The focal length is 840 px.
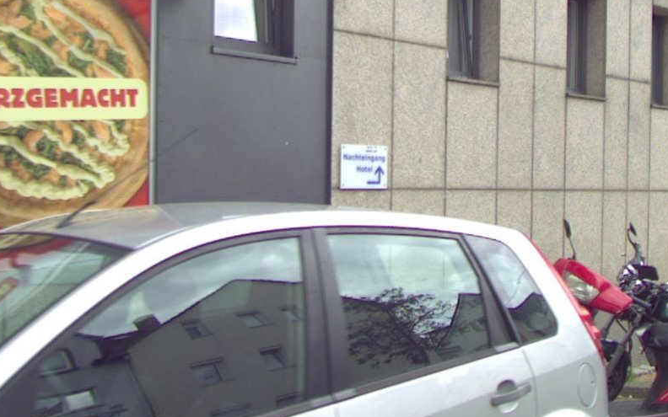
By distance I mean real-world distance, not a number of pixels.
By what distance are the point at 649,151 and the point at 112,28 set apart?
7.86 meters

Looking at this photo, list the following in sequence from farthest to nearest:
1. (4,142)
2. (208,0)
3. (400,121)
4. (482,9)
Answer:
(482,9), (400,121), (208,0), (4,142)

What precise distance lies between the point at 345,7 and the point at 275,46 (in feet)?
2.52

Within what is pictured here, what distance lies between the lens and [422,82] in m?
8.42

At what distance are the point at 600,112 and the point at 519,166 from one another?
5.84 feet

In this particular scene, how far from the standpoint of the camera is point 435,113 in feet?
28.1

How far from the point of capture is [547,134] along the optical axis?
9.87 meters

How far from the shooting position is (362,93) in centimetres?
789

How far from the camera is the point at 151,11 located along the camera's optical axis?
650 cm

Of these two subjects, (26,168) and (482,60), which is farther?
(482,60)

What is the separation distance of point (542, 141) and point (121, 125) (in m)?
5.32

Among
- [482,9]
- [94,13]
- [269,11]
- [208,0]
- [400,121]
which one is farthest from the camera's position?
[482,9]

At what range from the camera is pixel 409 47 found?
832 centimetres

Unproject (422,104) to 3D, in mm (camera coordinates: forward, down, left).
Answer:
(8423, -1001, -899)

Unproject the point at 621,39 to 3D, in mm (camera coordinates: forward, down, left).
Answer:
(10842, -2107, -3706)

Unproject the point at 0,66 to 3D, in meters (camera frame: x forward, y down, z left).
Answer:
(5.77, -0.95, 2.33)

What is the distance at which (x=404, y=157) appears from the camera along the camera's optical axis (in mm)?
8286

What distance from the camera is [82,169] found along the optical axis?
619cm

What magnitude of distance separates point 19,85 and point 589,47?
7.49 meters

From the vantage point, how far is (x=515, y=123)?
31.0 feet

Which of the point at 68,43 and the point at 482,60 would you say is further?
the point at 482,60

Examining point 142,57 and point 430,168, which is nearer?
point 142,57

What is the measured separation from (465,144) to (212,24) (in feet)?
9.97
